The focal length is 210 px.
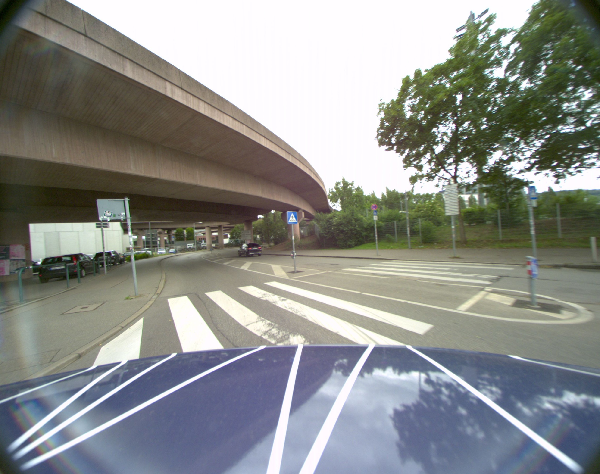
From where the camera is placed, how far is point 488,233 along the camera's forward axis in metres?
16.3

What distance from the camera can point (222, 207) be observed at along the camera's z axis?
1260 inches

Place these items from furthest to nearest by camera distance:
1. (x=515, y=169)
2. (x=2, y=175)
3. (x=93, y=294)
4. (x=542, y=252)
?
1. (x=515, y=169)
2. (x=542, y=252)
3. (x=2, y=175)
4. (x=93, y=294)

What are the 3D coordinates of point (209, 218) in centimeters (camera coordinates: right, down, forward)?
(-1519, -342, 3478)

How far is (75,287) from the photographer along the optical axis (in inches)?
379

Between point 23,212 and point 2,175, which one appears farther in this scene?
point 23,212

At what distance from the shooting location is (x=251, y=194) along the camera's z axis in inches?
760

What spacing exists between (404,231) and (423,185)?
5.27 meters

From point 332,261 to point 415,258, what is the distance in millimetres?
5496

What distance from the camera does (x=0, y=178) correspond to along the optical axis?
8.89m

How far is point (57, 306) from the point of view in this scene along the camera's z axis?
20.2 ft

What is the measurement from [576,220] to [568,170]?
4396 millimetres

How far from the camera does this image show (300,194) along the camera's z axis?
3249 cm

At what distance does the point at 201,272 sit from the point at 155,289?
4.90 meters

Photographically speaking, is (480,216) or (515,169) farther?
(480,216)

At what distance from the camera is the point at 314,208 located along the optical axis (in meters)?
56.1

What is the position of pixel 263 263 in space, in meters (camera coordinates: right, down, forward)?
(-2.87, 1.84, 16.15)

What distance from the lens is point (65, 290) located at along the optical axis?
8.90 meters

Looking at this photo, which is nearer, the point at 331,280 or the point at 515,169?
the point at 331,280

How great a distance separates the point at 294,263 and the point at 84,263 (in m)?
11.8

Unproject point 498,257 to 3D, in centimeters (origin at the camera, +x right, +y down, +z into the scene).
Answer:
(1064, 98, 1138)

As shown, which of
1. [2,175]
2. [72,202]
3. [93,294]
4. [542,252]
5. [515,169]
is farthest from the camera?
[72,202]

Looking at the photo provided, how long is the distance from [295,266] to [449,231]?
14.9 m
